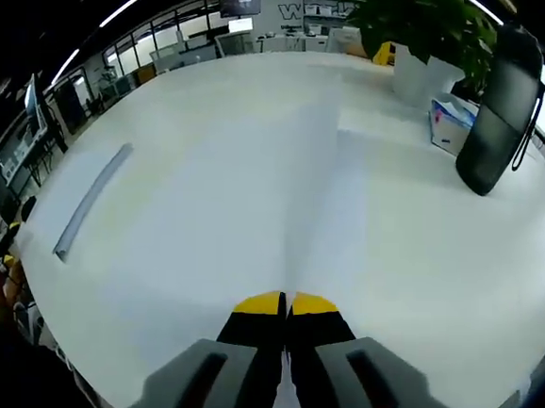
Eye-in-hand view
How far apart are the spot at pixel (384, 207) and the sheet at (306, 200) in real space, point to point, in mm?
About 70 mm apart.
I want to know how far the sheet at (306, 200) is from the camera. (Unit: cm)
Maybe 16.9 cm.
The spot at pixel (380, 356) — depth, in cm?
Roughly 4.2 cm from the viewpoint.
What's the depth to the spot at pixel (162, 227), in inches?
Approximately 6.5 in.
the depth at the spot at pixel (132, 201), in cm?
I'd estimate 19.5 cm.
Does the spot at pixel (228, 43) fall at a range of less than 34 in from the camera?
no
